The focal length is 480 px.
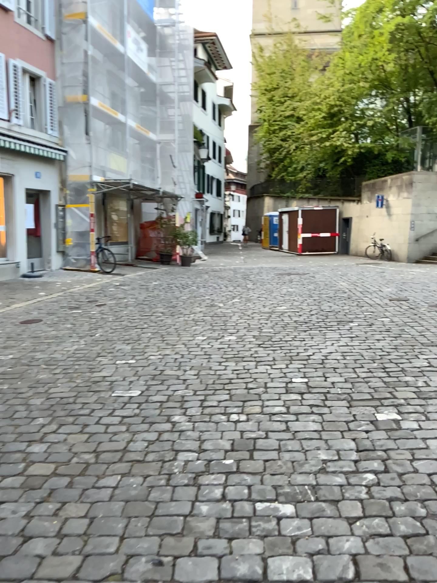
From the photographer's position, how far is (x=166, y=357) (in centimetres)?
482

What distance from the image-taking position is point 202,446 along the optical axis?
9.41 feet

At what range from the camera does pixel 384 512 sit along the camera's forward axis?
85.1 inches

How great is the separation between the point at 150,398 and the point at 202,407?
1.54 feet

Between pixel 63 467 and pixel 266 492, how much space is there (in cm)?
116

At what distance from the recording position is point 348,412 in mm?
3262

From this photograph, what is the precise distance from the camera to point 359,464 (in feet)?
8.45

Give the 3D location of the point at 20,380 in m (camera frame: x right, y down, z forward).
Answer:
(-1.75, 0.80, 4.25)

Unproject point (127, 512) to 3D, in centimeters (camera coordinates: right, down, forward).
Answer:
(-43, 104, 225)

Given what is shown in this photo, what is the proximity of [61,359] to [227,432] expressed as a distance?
2.42 m

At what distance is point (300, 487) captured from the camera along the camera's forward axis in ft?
7.84

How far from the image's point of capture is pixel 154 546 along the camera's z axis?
2.00 metres

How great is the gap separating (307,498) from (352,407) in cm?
117

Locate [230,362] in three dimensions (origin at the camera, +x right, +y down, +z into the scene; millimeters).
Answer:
(100, 689, 4594)

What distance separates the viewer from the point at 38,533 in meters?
2.15

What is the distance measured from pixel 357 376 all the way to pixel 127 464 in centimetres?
212

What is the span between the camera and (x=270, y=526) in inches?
82.8
